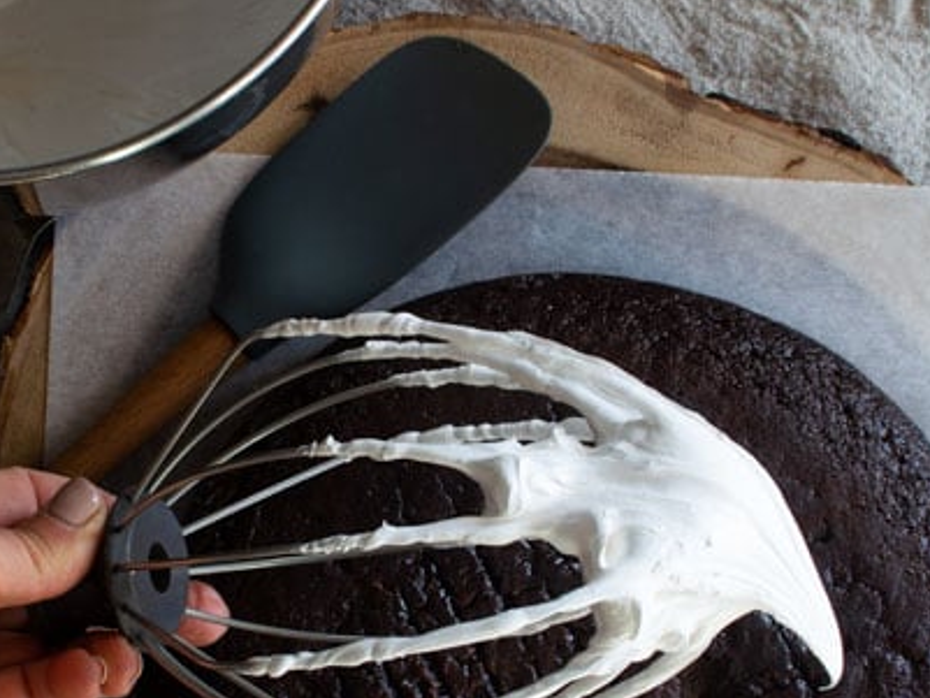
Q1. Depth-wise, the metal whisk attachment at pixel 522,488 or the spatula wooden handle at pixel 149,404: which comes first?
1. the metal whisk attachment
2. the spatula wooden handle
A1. 1.

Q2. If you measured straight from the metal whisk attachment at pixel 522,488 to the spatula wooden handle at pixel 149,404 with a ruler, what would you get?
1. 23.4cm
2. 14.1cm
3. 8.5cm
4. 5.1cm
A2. 2.

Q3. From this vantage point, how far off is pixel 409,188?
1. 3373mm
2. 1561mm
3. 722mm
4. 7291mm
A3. 3.

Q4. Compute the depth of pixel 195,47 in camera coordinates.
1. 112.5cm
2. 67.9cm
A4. 2.

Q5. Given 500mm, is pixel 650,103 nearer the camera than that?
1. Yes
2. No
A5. 2.

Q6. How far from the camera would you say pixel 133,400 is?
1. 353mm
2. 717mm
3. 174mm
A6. 2.

